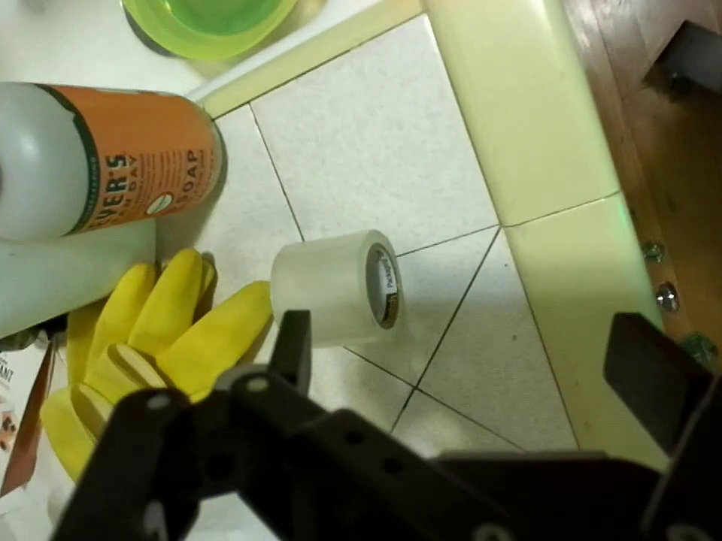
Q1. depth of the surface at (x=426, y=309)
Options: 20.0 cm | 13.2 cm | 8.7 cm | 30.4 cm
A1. 30.4 cm

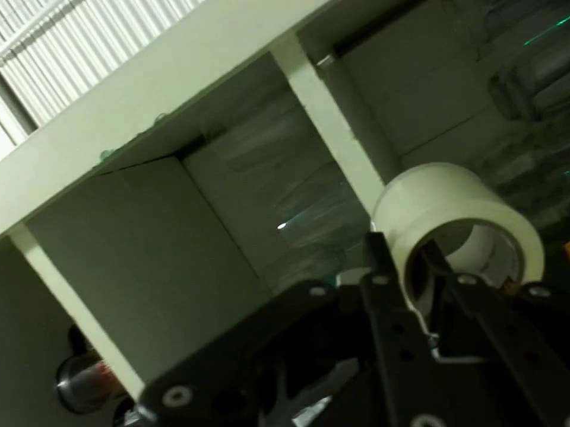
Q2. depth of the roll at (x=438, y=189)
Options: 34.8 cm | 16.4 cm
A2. 16.4 cm

